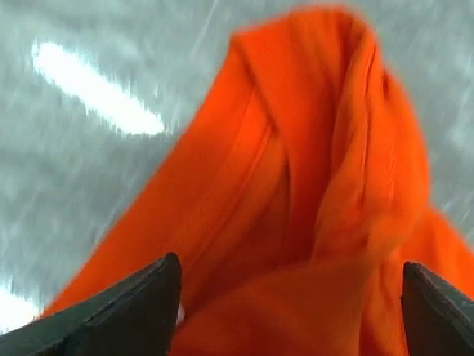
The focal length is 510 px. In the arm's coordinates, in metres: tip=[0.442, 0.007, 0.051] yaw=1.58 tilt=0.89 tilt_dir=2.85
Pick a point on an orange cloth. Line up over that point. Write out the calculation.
Orange cloth: pixel (290, 195)
Spot straight below the gripper: (280, 266)
Error right in the image ~ 0.008 m
Error up in the image ~ 0.023 m
Image right, in the arm's axes = (cos(yaw), sin(yaw)) = (cos(1.58), sin(1.58)) = (-0.009, 1.000)
Image up, in the arm's axes = (-sin(yaw), cos(yaw)) = (-1.000, -0.009)
Move = error right * image right + error up * image up = 0.008 * (-0.009, 1.000) + 0.023 * (-1.000, -0.009) = (-0.023, 0.008) m
Goal = tip + move = (0.442, 0.007) + (-0.023, 0.008) = (0.419, 0.015) m
Length of the move = sqrt((-0.023)**2 + 0.008**2) = 0.024 m
Already lined up (within 0.02 m)? 0.024 >= 0.02, so no
